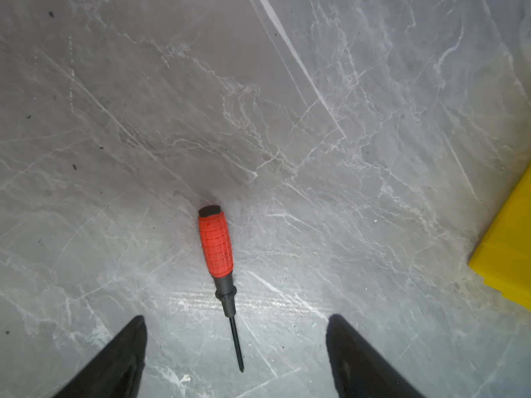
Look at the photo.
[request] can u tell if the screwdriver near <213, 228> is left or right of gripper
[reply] left
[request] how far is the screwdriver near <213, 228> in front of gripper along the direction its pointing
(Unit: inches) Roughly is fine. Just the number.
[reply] 2
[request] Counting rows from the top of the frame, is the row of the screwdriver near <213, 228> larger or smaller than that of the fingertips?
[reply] smaller
